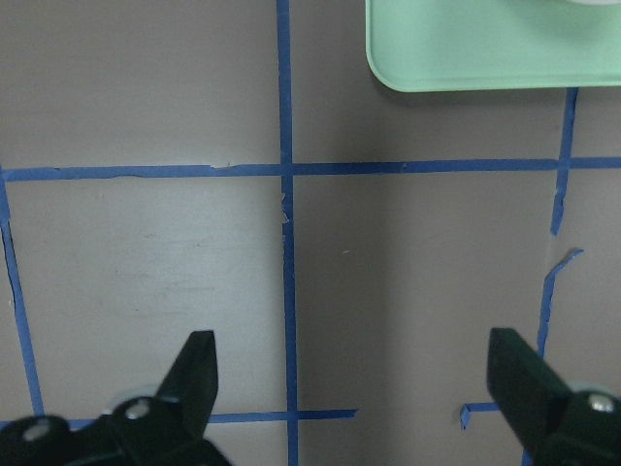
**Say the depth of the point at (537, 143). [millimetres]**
390

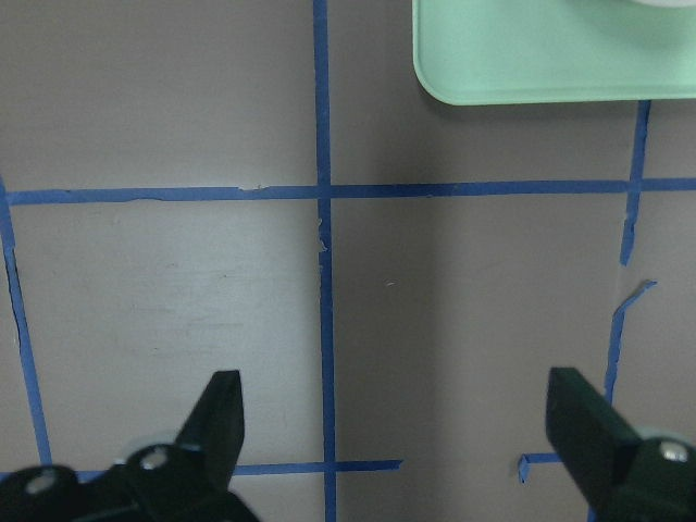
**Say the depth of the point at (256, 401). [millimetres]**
427

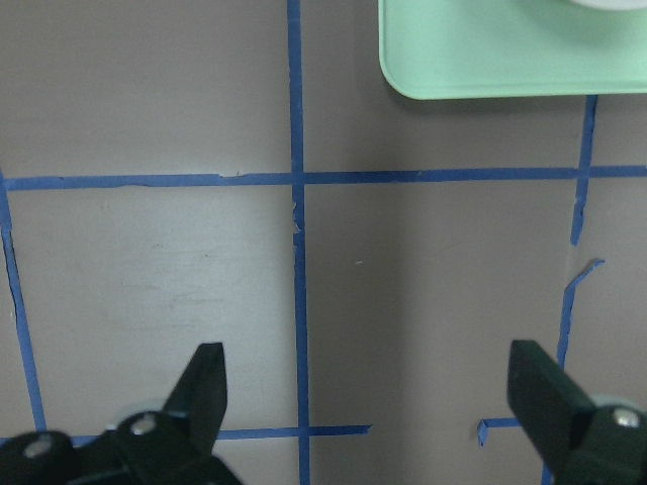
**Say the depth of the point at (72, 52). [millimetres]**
360

